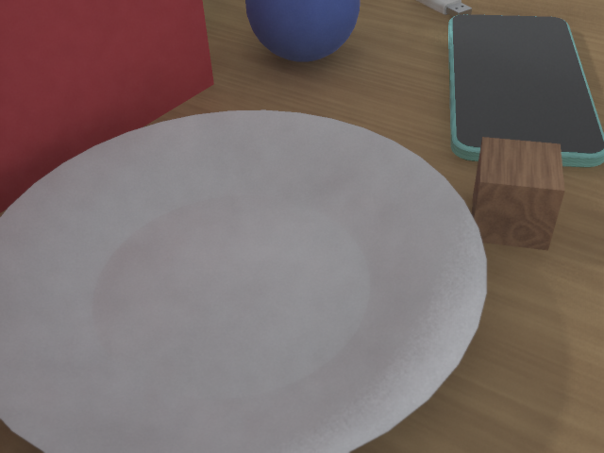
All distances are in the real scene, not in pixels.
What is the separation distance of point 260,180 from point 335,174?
35mm

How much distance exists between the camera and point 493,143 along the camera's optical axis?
287 mm

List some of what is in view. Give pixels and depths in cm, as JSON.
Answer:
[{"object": "plug", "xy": [447, 7], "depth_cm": 44.9}, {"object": "plate", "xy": [233, 289], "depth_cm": 26.8}]

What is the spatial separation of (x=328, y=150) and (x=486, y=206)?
7.8cm

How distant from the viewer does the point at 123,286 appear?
0.891ft

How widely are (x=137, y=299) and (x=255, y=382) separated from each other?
6.3cm

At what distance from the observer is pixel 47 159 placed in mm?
325

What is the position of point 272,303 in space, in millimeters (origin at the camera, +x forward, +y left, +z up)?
(262, 11, -30)

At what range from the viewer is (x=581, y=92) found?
0.360 m

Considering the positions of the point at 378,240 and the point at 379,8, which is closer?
the point at 378,240

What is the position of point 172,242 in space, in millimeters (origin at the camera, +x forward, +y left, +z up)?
(290, 55, -7)

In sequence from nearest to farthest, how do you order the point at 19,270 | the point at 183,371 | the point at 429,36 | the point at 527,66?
the point at 183,371 < the point at 19,270 < the point at 527,66 < the point at 429,36

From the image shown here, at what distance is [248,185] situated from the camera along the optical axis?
31.4 cm

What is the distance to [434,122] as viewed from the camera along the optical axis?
14.12 inches

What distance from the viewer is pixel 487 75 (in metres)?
0.377

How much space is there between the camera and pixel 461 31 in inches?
16.45

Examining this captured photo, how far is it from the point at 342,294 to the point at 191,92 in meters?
0.177

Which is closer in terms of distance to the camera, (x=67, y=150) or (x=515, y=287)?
(x=515, y=287)
